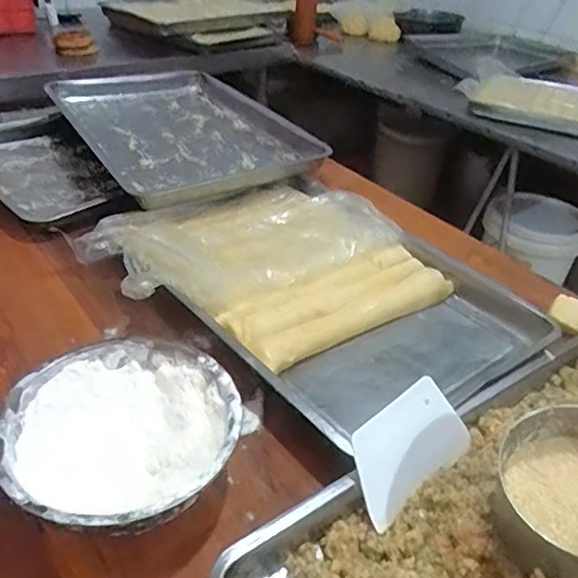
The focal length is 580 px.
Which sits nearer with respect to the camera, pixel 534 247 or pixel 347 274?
pixel 347 274

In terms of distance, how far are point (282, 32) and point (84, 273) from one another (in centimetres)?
144.3

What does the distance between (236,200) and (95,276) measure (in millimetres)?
278

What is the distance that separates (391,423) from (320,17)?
1997 mm

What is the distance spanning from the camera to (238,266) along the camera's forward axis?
2.751ft

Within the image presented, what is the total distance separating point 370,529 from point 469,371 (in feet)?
0.937

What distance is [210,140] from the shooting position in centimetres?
113.8

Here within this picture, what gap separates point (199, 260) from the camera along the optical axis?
81.4 cm

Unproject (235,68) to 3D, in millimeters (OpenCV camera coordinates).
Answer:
(-174, -725, 1901)

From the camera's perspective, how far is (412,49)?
2.193 meters

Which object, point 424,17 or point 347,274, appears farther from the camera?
point 424,17

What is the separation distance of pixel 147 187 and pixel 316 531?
2.214ft

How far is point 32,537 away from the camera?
20.44 inches

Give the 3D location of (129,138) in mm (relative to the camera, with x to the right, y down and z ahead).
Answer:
(-305, -289, 1110)

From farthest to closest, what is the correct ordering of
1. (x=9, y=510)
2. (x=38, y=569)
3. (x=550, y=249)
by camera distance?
(x=550, y=249), (x=9, y=510), (x=38, y=569)

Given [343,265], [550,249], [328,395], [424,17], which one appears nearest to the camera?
[328,395]

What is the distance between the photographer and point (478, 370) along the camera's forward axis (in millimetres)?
752

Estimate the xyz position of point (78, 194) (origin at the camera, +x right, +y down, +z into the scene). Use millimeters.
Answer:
(-380, -171, 1043)

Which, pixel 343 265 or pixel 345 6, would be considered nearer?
pixel 343 265

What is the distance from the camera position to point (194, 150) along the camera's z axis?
1.114 metres

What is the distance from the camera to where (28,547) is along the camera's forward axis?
513 millimetres

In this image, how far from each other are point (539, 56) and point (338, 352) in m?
1.899

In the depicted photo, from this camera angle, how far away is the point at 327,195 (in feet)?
3.274
